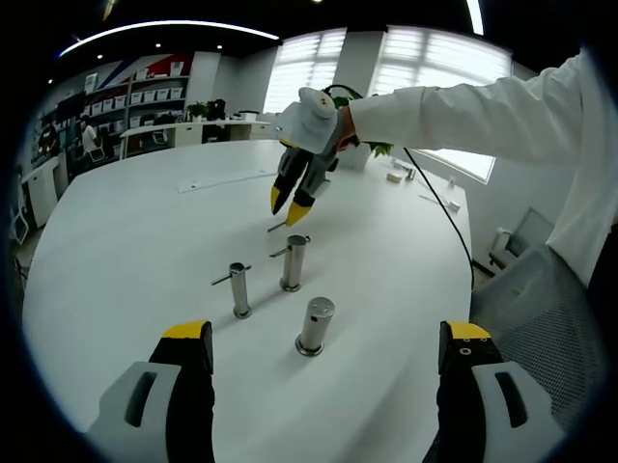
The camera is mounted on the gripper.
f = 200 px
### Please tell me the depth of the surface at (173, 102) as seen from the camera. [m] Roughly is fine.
Roughly 3.1 metres from the viewpoint.

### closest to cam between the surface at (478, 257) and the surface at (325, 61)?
The surface at (478, 257), I think.

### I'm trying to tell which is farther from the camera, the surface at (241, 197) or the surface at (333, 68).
The surface at (333, 68) is farther.

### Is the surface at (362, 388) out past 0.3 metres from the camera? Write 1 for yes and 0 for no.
0

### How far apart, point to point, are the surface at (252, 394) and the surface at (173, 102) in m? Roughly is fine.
Straight line: 5.6 metres.

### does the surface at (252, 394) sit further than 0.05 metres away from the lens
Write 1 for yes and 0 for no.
1

